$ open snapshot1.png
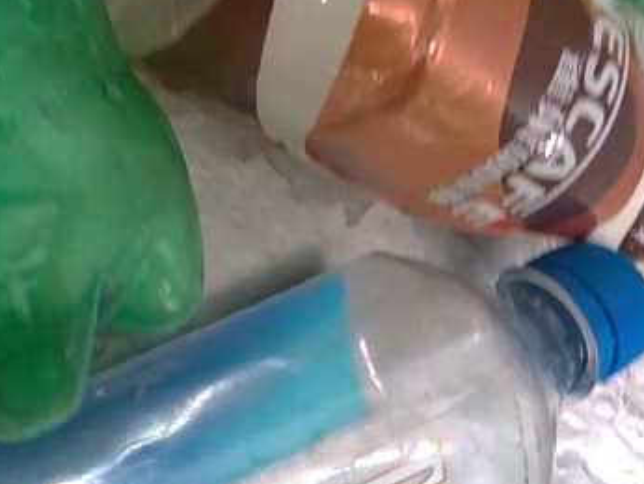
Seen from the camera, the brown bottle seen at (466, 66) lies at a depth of 105 mm.
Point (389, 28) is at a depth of 96 mm.
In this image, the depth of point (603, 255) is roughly 163 mm.
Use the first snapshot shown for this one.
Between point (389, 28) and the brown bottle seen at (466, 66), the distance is 15 mm.
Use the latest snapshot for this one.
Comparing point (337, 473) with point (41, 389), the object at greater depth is point (337, 473).
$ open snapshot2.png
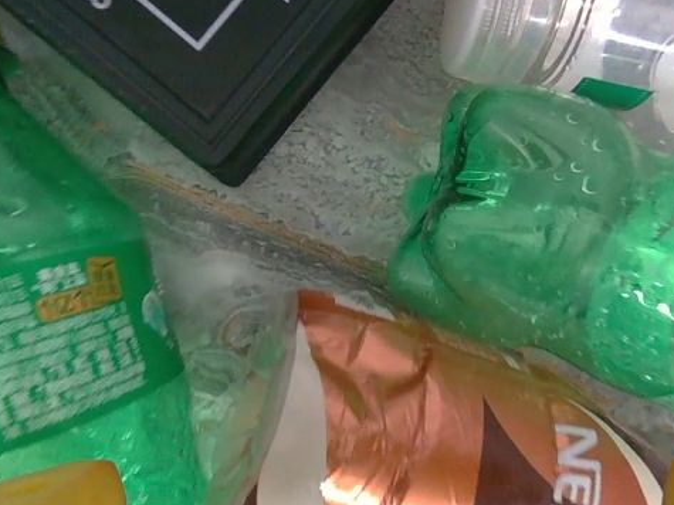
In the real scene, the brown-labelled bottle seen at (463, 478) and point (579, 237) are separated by 54 mm, point to point.
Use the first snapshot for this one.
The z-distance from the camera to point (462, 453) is 125 mm.
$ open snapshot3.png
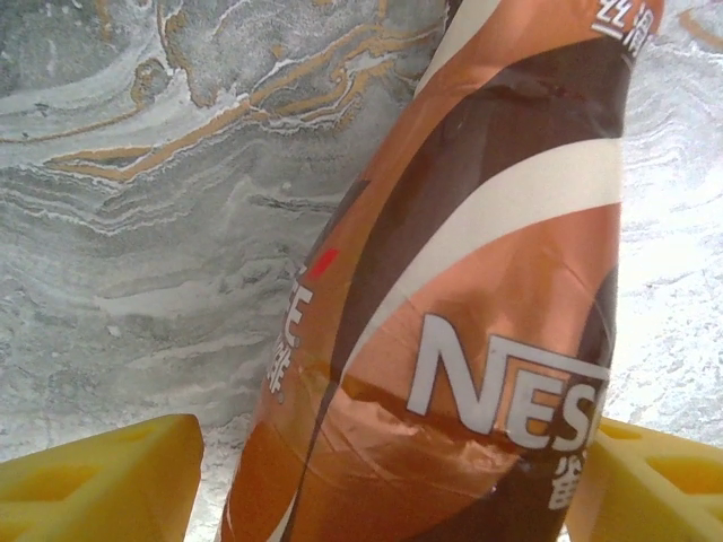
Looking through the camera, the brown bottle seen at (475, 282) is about 57 mm away.
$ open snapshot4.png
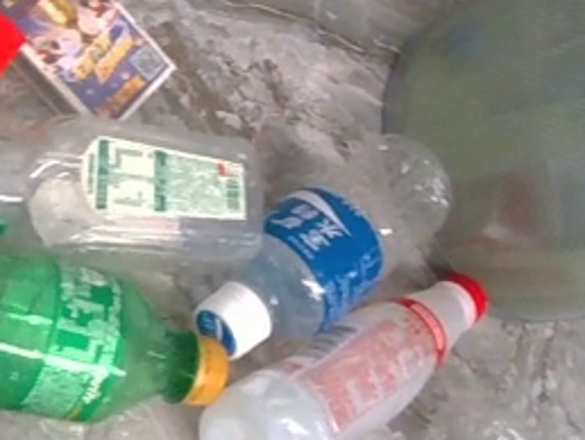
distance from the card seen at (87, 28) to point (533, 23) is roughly 231 mm
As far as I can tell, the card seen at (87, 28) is 416 mm from the camera.
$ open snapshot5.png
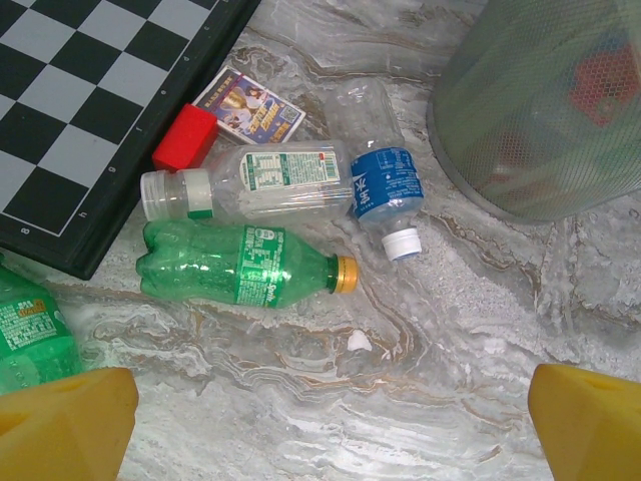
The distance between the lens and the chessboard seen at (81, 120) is 298 mm.
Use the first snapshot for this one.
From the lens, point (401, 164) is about 118 mm away.
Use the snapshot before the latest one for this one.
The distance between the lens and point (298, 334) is 429 mm.
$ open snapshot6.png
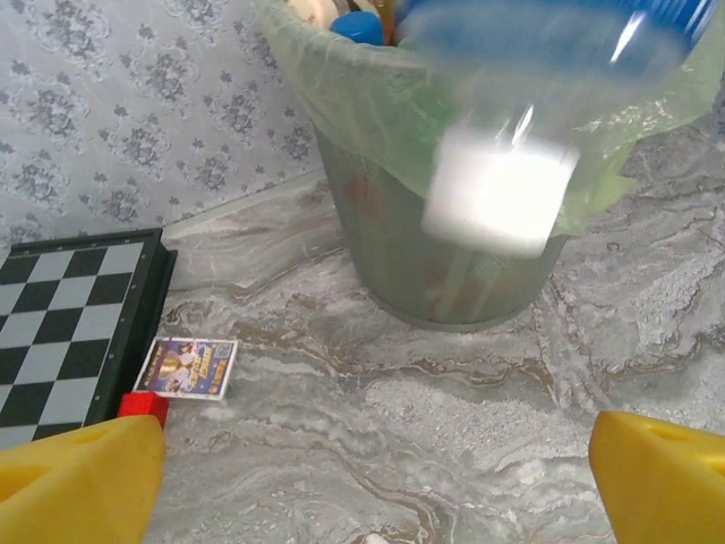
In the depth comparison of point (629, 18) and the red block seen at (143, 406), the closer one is point (629, 18).
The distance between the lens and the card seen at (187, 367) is 417 mm.
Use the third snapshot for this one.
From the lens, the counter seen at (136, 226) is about 99 mm away.
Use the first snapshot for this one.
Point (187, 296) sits 104 mm from the camera.
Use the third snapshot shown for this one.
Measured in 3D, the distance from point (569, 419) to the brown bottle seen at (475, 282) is 22 mm.
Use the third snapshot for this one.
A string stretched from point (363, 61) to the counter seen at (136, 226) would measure 63 mm.
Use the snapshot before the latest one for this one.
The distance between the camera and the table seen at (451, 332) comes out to 360 mm.
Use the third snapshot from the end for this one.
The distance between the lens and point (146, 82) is 432 mm.
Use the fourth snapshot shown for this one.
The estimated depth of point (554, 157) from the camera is 454 mm.
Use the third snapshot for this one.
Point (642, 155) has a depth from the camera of 112 mm.
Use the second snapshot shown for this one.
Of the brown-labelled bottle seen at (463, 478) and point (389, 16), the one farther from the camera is point (389, 16).
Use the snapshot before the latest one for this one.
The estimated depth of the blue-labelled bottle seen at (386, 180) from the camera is 320 mm.
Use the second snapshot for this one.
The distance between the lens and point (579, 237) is 110 mm.
